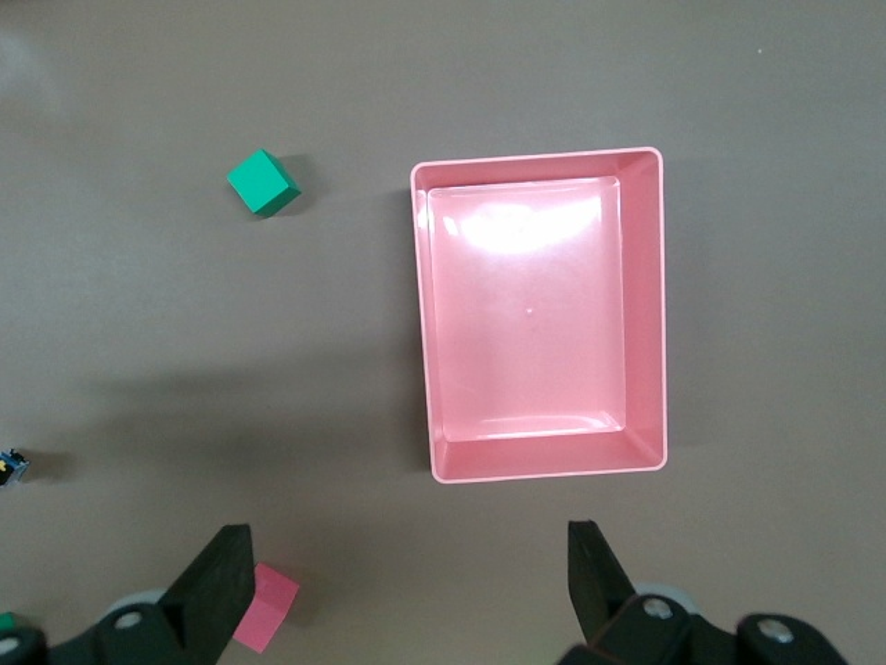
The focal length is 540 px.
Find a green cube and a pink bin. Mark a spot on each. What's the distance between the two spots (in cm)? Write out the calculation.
Green cube: pixel (263, 183), depth: about 56.0 cm
Pink bin: pixel (651, 319), depth: about 55.0 cm
Gap across the image: about 42.7 cm
Depth gap = 56.0 - 55.0 = 1.0 cm
Straight-line distance = sqrt(gap across the image^2 + depth gap^2) = sqrt(42.7^2 + 1.0^2) = 42.7 cm
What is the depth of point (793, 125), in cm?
58.8
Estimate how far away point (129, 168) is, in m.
0.605
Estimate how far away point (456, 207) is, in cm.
60.7
